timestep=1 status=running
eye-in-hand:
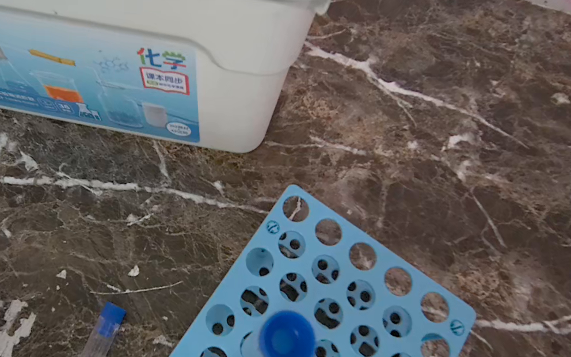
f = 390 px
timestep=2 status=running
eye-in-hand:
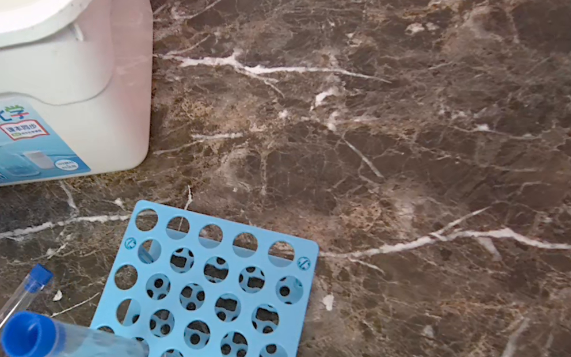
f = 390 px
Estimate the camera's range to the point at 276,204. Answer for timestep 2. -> 32.1 cm.
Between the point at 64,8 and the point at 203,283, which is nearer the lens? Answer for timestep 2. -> The point at 64,8.
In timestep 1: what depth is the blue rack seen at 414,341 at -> 22.7 cm.
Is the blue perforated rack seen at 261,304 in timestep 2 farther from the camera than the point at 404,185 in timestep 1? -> No.
